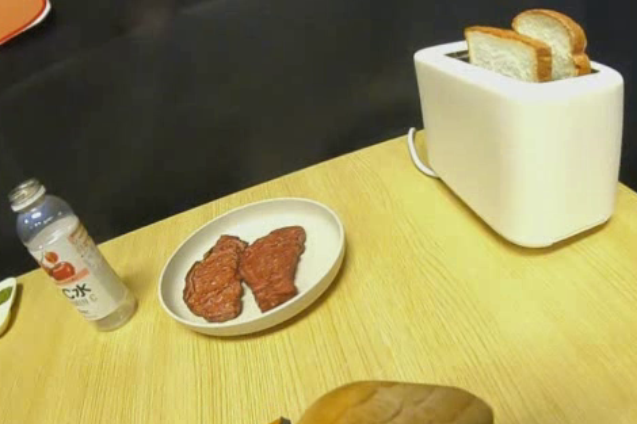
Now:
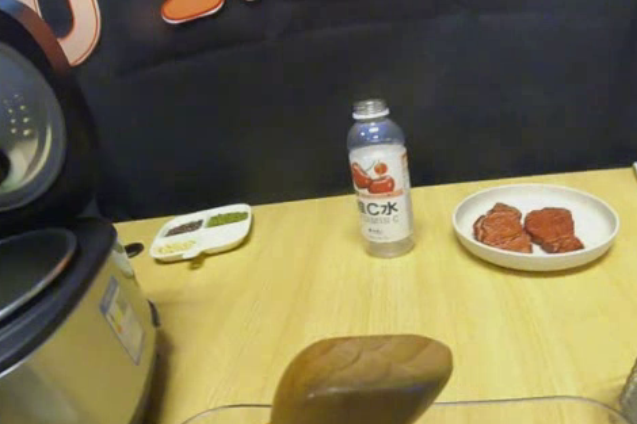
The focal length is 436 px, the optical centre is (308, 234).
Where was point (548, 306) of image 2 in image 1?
[244, 382]
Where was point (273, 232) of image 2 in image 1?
[29, 312]
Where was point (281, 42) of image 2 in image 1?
out of view
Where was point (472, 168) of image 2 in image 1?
[217, 178]
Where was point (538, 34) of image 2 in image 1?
[256, 12]
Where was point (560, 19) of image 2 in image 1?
out of view
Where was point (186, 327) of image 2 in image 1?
out of view
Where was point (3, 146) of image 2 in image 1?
out of view
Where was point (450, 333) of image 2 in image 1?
out of view
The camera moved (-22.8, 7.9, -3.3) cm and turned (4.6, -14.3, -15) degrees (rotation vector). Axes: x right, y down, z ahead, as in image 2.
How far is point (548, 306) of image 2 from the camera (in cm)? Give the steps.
Match in image 1: (244, 382)
Lens distortion: too large to triangulate
Estimated depth ≈ 35.1 cm
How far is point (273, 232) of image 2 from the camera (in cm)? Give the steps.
Match in image 1: (29, 312)
Lens distortion: too large to triangulate
Estimated depth ≈ 65.5 cm
